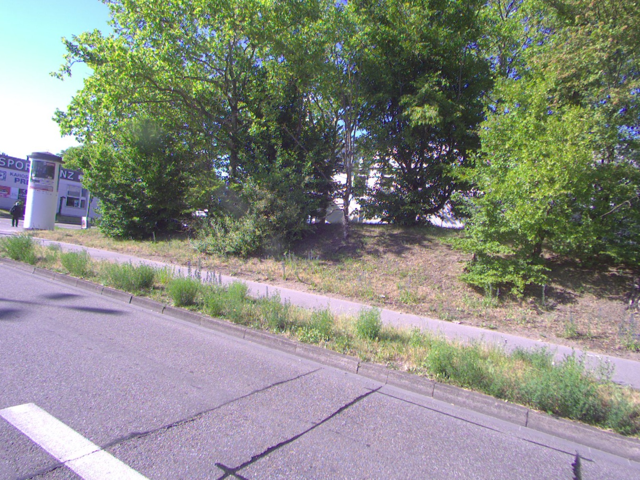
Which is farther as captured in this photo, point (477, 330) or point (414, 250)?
point (414, 250)

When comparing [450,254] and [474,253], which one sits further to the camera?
[450,254]

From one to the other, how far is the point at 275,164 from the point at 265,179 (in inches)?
48.7

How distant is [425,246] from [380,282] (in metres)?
2.83

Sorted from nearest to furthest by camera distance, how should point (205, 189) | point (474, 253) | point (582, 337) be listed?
point (582, 337), point (474, 253), point (205, 189)

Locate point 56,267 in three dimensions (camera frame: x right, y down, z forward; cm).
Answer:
(-679, 67, 1016)

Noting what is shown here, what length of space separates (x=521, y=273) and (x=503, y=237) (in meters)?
1.51

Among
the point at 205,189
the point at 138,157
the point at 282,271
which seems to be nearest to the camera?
the point at 282,271

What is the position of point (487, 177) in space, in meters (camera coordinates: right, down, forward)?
(4.66, -1.67, 11.07)

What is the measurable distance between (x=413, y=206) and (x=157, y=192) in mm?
10273

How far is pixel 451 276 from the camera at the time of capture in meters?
10.9

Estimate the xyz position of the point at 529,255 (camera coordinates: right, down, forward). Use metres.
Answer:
(5.88, 0.41, 11.10)

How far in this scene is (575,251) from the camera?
32.5ft

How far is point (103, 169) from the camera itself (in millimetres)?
16713

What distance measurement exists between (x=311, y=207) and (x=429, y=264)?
5.09m

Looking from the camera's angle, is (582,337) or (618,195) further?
(618,195)

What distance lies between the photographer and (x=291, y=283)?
11.3 m

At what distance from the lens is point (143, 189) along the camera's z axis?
16.3 metres

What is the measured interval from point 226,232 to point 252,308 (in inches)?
319

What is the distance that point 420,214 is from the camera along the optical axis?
15.2 m

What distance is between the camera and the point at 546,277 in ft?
30.1

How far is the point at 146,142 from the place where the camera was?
16609 mm

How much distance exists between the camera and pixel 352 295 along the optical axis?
10.3 meters
